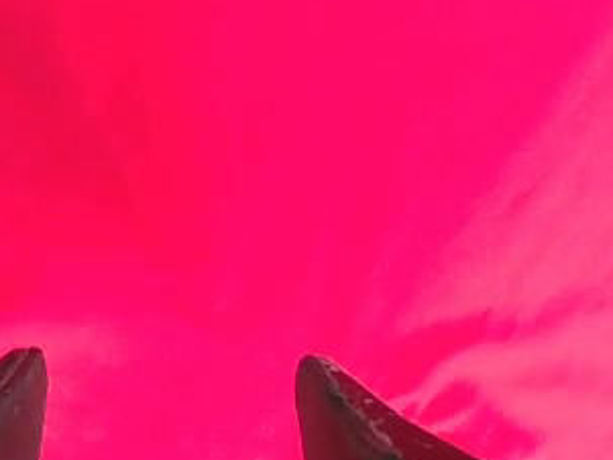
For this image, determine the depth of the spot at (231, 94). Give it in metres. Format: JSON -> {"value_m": 0.174}
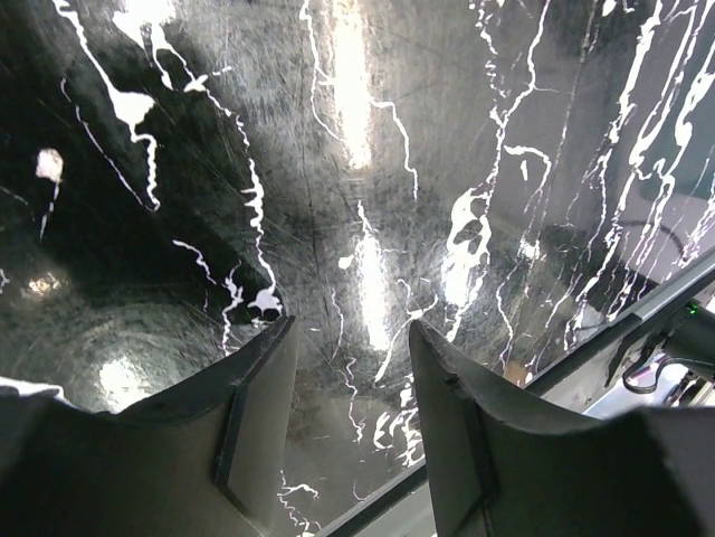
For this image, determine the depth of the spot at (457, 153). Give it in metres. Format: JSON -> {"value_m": 0.158}
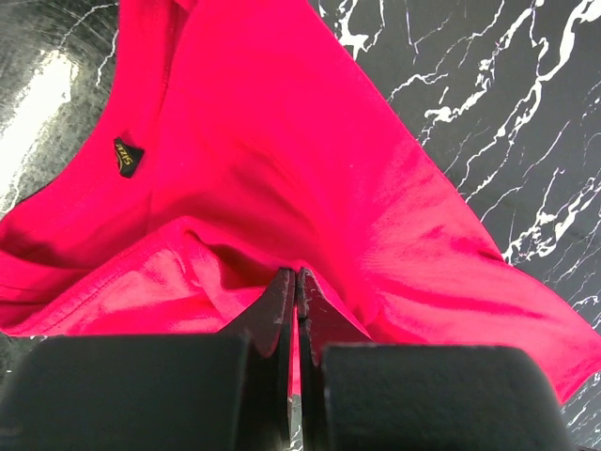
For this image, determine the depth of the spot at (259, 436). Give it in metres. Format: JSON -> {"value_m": 0.056}
